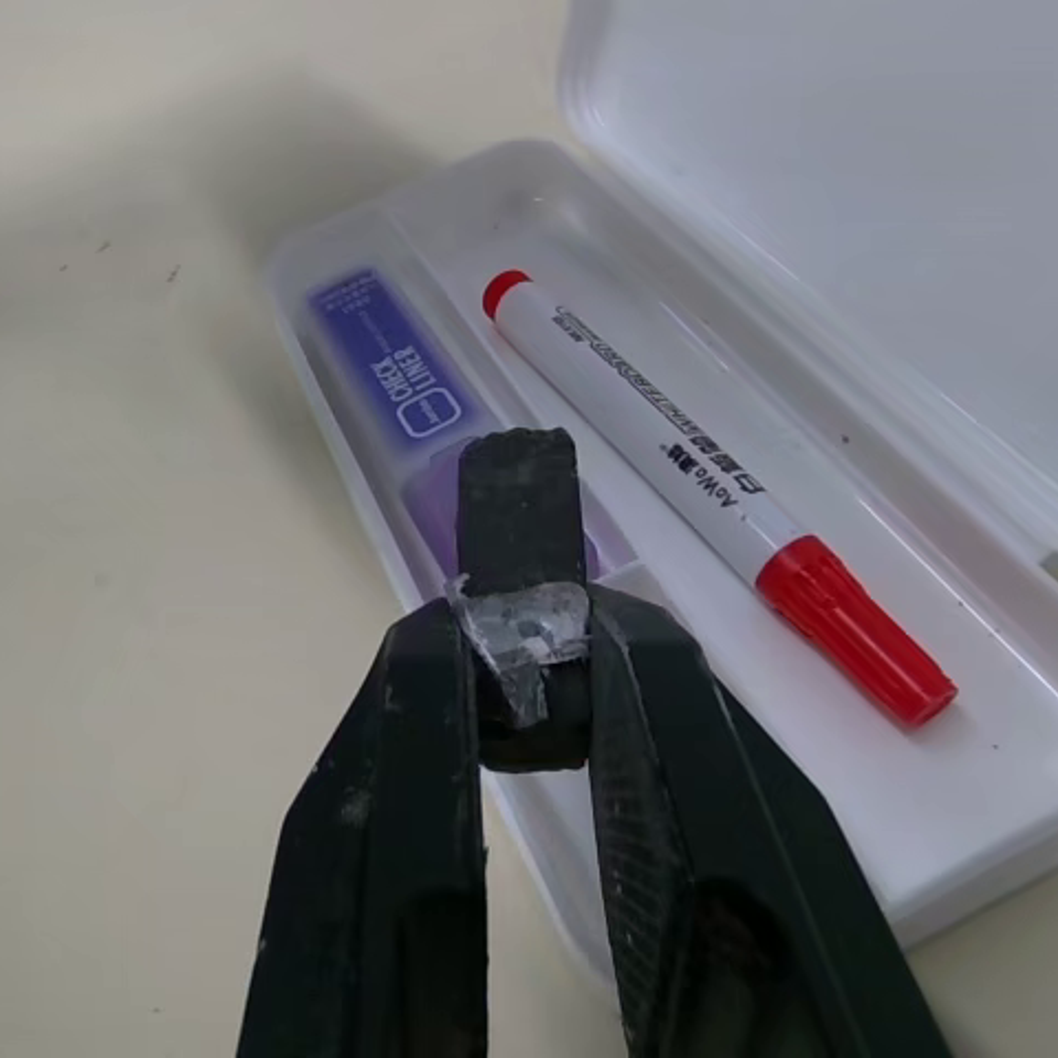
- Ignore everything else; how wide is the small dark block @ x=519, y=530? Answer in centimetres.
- 1.4 centimetres
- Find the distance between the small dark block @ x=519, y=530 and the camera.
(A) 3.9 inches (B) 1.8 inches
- (A) 3.9 inches
